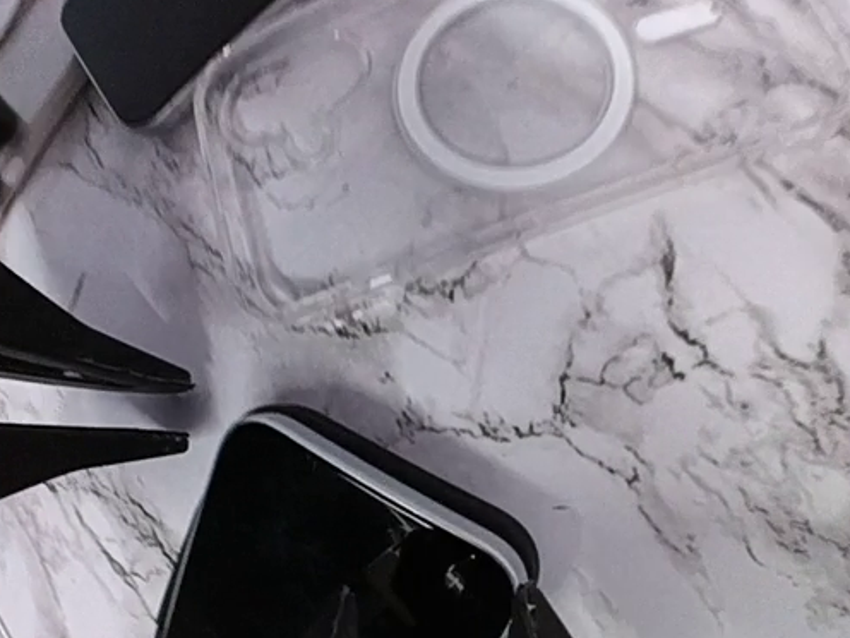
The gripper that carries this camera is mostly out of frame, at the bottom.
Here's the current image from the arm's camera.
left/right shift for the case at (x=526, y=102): right: 22 millimetres
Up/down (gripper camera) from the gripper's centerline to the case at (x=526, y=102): up
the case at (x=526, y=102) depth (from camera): 126 millimetres
